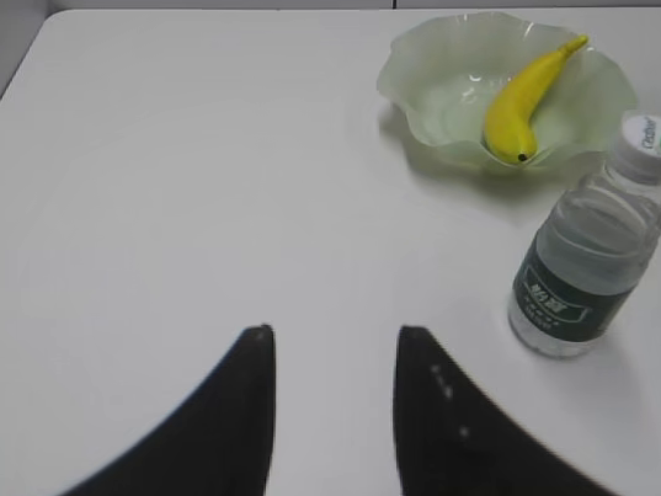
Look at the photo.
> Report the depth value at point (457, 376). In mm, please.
That's 99 mm.
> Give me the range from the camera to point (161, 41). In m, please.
0.635 m from the camera.
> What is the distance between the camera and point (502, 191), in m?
I'd estimate 0.501 m.
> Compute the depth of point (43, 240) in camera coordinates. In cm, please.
45.3 cm from the camera.
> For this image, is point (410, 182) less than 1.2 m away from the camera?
Yes.
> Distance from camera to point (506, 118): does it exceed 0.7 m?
No.
